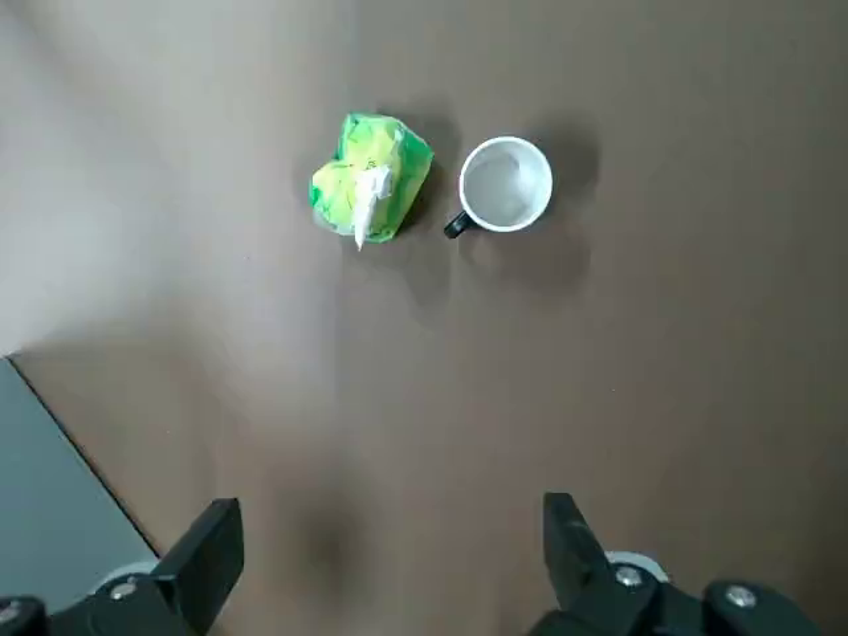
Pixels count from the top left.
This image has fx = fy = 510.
Question: wrist cam: the tissue packet at pixel (363, 192) above or below the jaws' center line, how far
Use centimetres. Digits only. Positive means down.
Answer: -14.1

Question: teleop check: sideways distance from claw to the tissue packet at pixel (363, 192)? Use centimetres. Digits only. Count right as positive.
Answer: -5.7

Question: The tissue packet at pixel (363, 192) — how far ahead of the fingertips along the approach axis? Use centimetres. Digits only.
Answer: 38.9

